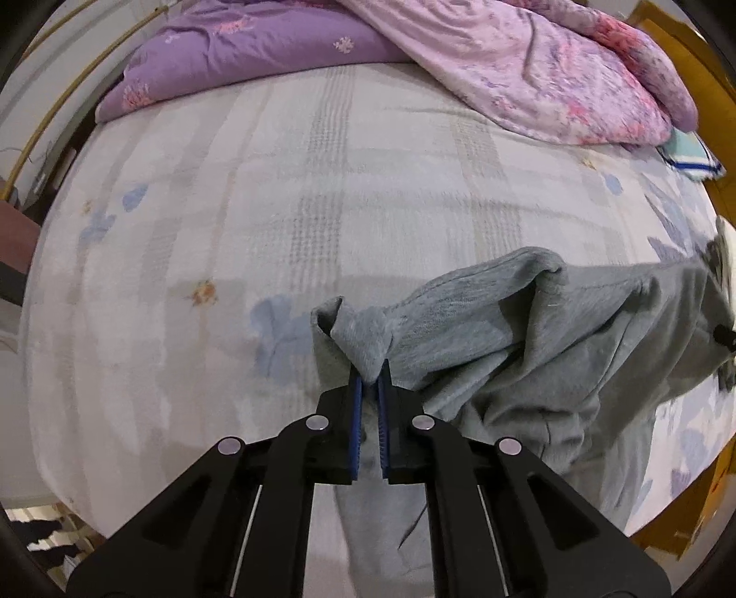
<question>checking depth order, the point at (235,307) or the point at (502,169) nearer the camera?</question>
<answer>The closer one is the point at (235,307).</answer>
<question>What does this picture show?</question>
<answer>A black two-fingered gripper pinches a grey piece of fabric on a bed with a pale patterned sheet, with purple and pink floral bedding at the far end.</answer>
<question>closer to camera: the bed sheet near (275,207) or the point at (431,440)?</question>
<answer>The point at (431,440), by the look of it.</answer>
<question>The bed sheet near (275,207) to the point at (171,451), how far?</question>
<answer>I get 31.9 centimeters.</answer>
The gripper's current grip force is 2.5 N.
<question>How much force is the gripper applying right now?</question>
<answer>2.5 N</answer>
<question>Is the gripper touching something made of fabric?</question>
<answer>Yes, it is.</answer>
